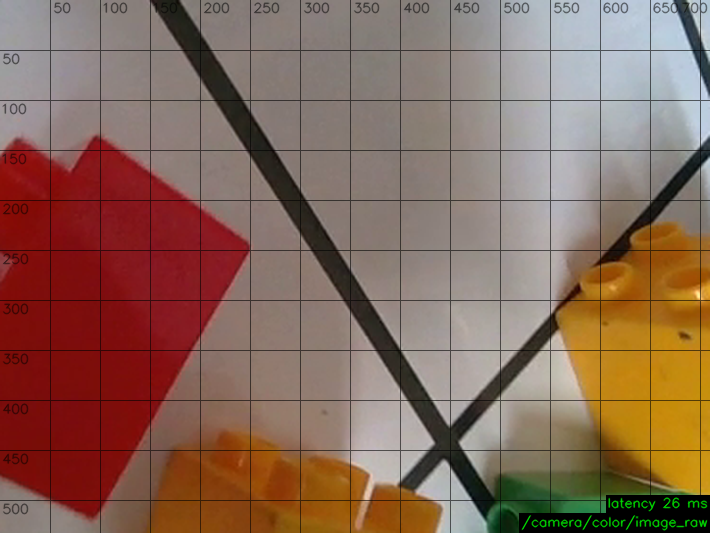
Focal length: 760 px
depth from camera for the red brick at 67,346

Approximately 7.6 centimetres

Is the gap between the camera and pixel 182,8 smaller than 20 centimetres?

Yes

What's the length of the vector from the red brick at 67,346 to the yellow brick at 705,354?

Approximately 10.1 centimetres

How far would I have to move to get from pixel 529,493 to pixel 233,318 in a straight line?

Approximately 6.4 centimetres

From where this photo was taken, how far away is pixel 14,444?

Approximately 7.3 centimetres

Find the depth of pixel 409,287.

Approximately 12.9 centimetres

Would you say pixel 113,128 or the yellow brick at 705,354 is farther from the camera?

The yellow brick at 705,354

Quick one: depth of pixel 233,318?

Approximately 11.1 centimetres

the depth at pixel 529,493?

Approximately 13.6 centimetres

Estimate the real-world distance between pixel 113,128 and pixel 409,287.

Approximately 5.6 centimetres

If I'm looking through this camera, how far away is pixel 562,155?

Approximately 15.0 centimetres

